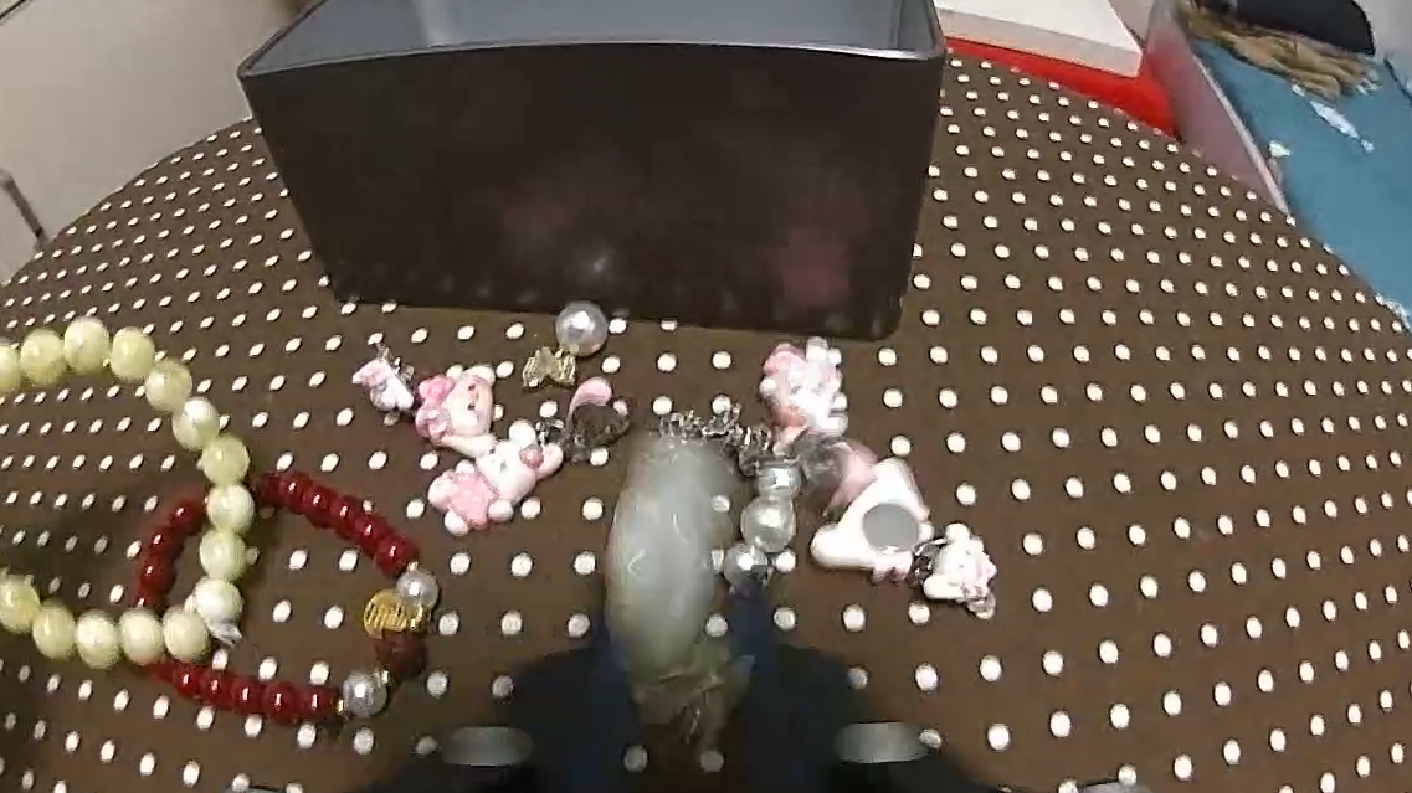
Query: If someone who confuses left with right were asked to point at the object on the left here, which would they point at, the pink charm @ (802, 384) or the pearl charm @ (581, 323)?
Result: the pink charm
Query: Taking horizontal pixel position as a number rising toward the right, does the pearl charm @ (581, 323) score lower than the pink charm @ (802, 384)?
Result: yes
